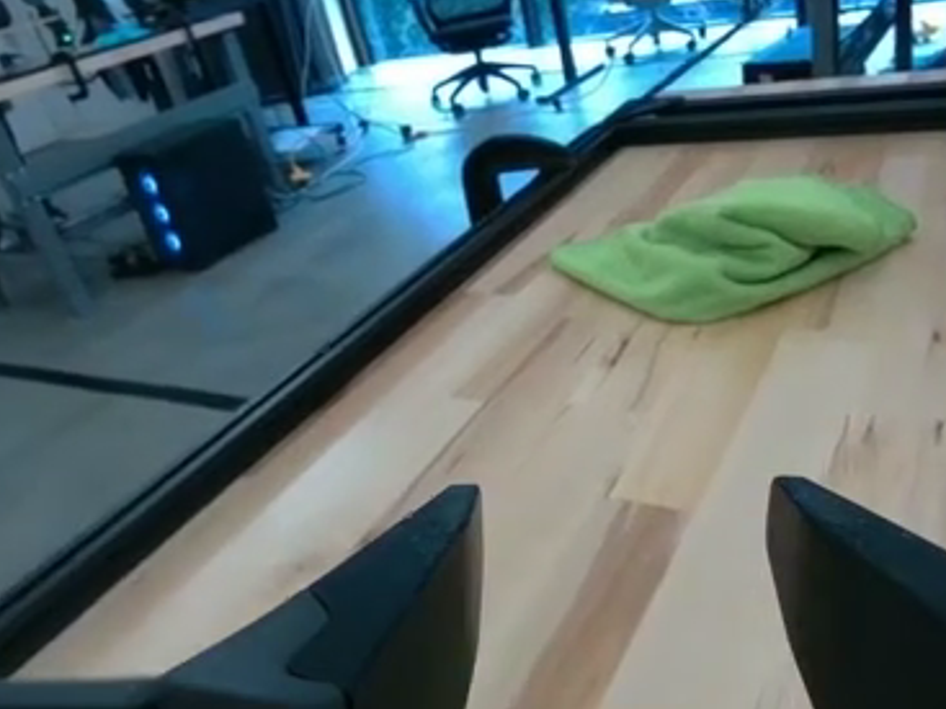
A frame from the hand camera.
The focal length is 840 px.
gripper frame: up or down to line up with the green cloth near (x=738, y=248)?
down
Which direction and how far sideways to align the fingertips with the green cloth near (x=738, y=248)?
9.4 cm right
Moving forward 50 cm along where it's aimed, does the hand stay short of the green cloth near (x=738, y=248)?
no
